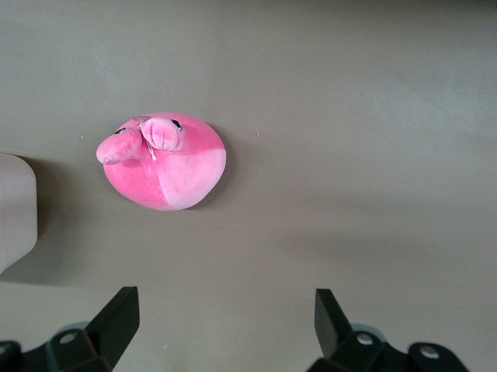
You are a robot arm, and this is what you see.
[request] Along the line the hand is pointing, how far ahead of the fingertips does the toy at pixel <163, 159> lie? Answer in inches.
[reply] 10.0
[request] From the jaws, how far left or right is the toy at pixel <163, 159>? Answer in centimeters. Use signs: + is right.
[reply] -10.5
